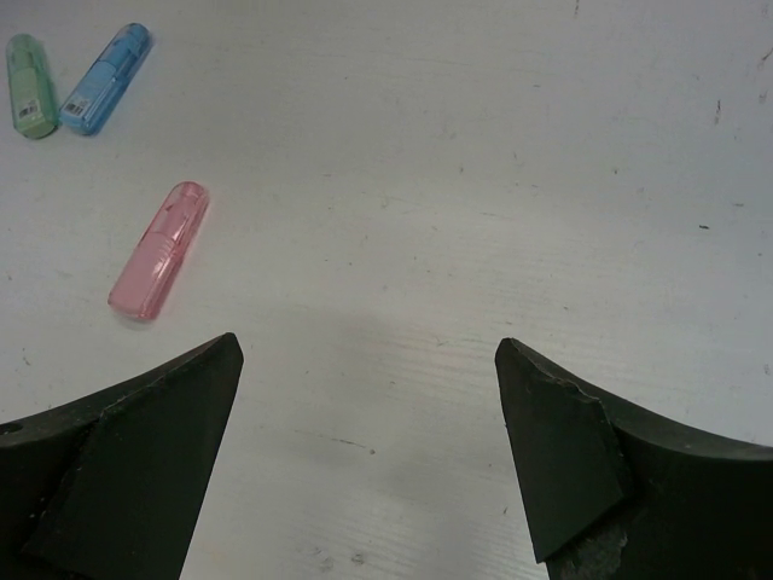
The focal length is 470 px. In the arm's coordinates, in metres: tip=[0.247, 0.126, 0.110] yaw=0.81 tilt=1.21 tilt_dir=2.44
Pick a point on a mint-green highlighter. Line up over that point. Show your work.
Mint-green highlighter: at (36, 115)
Going straight down, the gripper lands at: (403, 388)
Error right in the image ≈ -0.235 m
Error up in the image ≈ 0.175 m
Image right, in the arm's axes = (cos(yaw), sin(yaw)) = (cos(0.81), sin(0.81)) = (0.689, 0.724)
Image up, in the arm's axes = (-sin(yaw), cos(yaw)) = (-0.724, 0.689)
Move = error right · image right + error up · image up = -0.235 · (0.689, 0.724) + 0.175 · (-0.724, 0.689) = (-0.289, -0.050) m
New position = tip + move = (0.247, 0.126) + (-0.289, -0.050) = (-0.042, 0.076) m
Length of the move = √((-0.289)² + (-0.050)²) = 0.293 m
Lined up before the move (within 0.02 m)? 0.293 ≥ 0.02, so no
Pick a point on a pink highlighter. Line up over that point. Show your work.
Pink highlighter: at (138, 295)
Going straight down, the gripper lands at: (403, 388)
Error right in the image ≈ -0.144 m
Error up in the image ≈ 0.050 m
Image right, in the arm's axes = (cos(yaw), sin(yaw)) = (cos(0.81), sin(0.81)) = (0.689, 0.724)
Image up, in the arm's axes = (-sin(yaw), cos(yaw)) = (-0.724, 0.689)
Move = error right · image right + error up · image up = -0.144 · (0.689, 0.724) + 0.050 · (-0.724, 0.689) = (-0.135, -0.070) m
New position = tip + move = (0.247, 0.126) + (-0.135, -0.070) = (0.112, 0.056) m
Length of the move = √((-0.135)² + (-0.070)²) = 0.152 m
Lined up before the move (within 0.02 m)? 0.152 ≥ 0.02, so no
